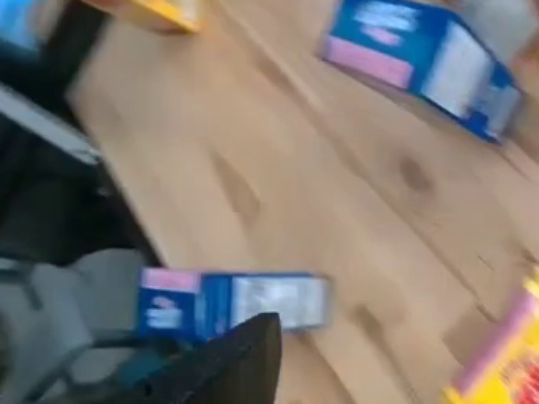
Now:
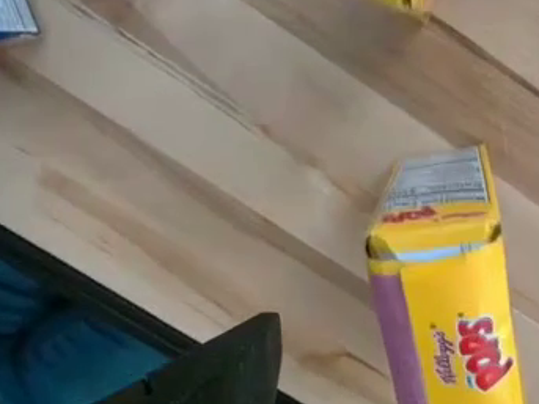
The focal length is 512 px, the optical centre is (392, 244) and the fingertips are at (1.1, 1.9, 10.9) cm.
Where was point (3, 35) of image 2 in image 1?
[308, 329]
